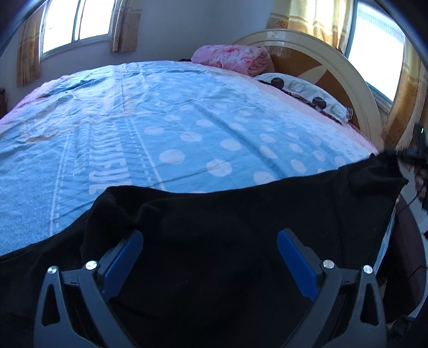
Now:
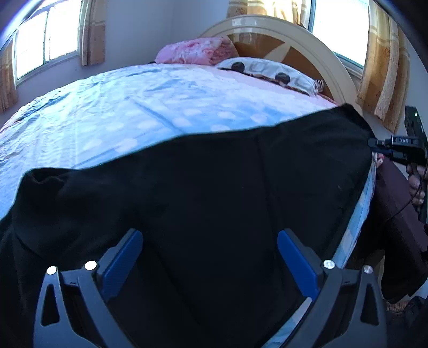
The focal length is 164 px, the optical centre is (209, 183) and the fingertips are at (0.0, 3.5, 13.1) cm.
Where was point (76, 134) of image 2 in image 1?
[139, 135]
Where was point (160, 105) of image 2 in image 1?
[233, 122]
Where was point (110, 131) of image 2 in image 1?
[189, 143]
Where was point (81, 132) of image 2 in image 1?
[145, 133]
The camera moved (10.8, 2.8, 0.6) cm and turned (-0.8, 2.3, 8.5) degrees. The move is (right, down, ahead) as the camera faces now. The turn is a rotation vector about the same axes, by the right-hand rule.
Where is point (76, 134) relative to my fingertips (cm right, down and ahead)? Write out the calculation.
In image 1: (139, 135)
Lens distortion: too large to triangulate
Estimated depth ~ 20.2 cm
Right of the camera ~ -22.5 cm
Down from the camera ~ -8.2 cm
Offset = (right, down, depth) - fingertips = (-22.5, -8.2, 20.2) - (0.0, 3.5, 13.1) = (-22.5, -11.7, 7.1) cm
Between the fingers? no
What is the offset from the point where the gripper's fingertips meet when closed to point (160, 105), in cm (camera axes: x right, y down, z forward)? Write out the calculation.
In image 1: (233, 122)
Lens distortion: too large to triangulate
Estimated depth ~ 28.1 cm
Right of the camera ~ -9.5 cm
Down from the camera ~ -14.9 cm
Offset = (right, down, depth) - fingertips = (-9.5, -14.9, 28.1) - (0.0, 3.5, 13.1) = (-9.5, -18.4, 15.0) cm
Between the fingers? no
